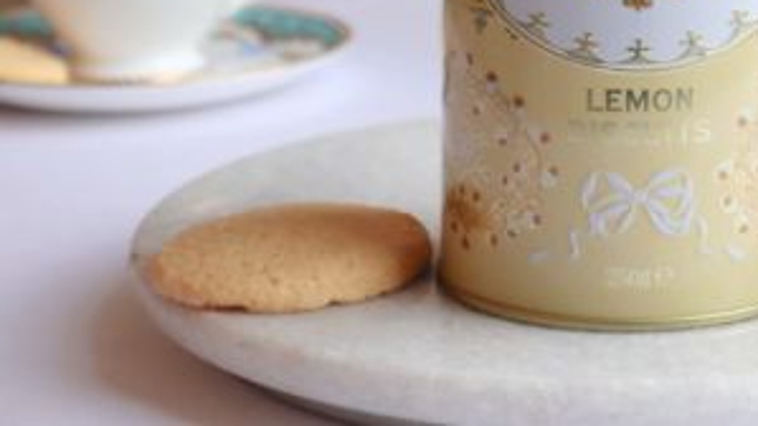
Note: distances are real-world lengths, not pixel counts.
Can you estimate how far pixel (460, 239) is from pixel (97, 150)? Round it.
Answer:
around 8 inches
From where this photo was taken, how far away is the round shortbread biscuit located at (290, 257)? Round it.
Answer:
around 24 inches
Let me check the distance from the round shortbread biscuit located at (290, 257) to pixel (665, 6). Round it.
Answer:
around 4 inches
